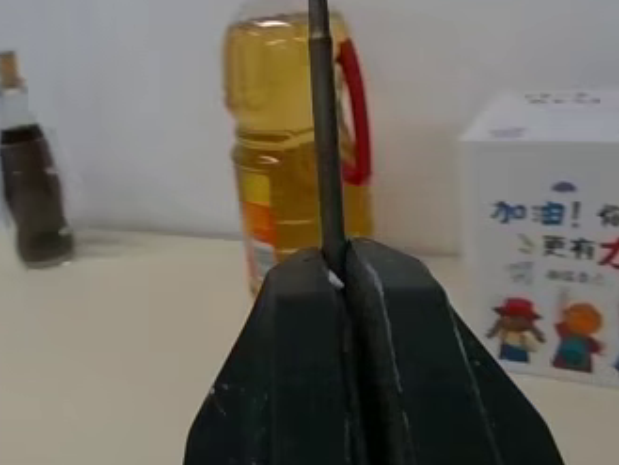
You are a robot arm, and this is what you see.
Q1. Pixel [578, 162] from pixel [523, 102], distance (centimetres)?
A1. roughly 10.1 centimeters

Q2. How much distance separates the camera from pixel [533, 332] (centimetres)?
A2. 45.2 centimeters, roughly.

Q3. In terms of depth, which comes first from the camera: pixel [375, 377] or pixel [523, 102]?
A3. The nearer one is pixel [375, 377].

Q4. Between pixel [497, 209] and pixel [253, 115], which is nearer the lens?
A4. Pixel [497, 209] is closer.

Q5. is pixel [578, 162] closer than 90 centimeters to the camera
True or false?
A5. true

